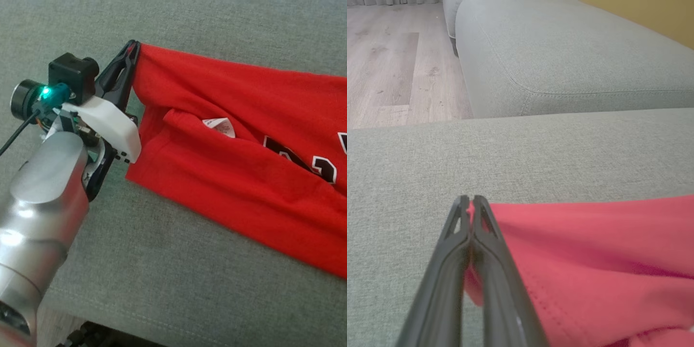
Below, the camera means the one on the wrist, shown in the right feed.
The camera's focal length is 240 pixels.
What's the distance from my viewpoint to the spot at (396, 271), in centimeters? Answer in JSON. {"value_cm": 12.9}
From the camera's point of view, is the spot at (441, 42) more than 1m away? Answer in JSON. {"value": true}
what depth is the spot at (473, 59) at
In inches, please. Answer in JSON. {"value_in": 29.0}
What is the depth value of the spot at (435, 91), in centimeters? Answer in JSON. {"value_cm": 110.5}
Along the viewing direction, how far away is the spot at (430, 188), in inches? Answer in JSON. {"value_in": 7.2}
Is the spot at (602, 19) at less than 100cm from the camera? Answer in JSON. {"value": true}
